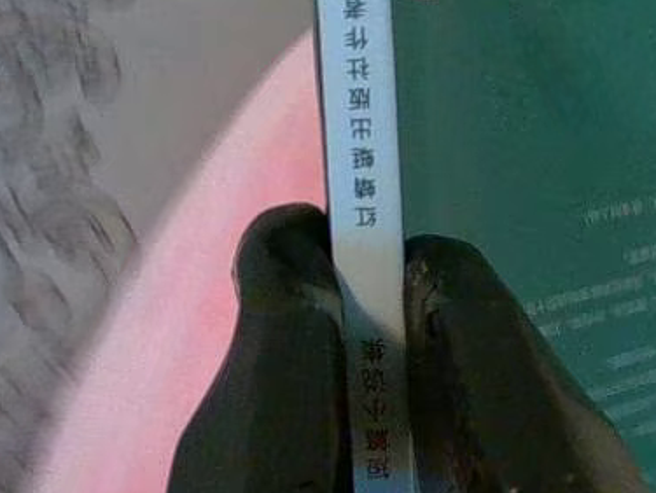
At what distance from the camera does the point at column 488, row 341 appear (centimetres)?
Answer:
7.1 cm.
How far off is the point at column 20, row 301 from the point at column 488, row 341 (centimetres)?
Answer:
26.3 cm.
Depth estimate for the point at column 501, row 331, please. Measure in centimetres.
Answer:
7.2 cm.
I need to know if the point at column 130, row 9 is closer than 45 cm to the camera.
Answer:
Yes.
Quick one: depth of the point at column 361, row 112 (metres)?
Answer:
0.083 m.
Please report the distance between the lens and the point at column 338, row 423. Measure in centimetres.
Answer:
6.3 cm.
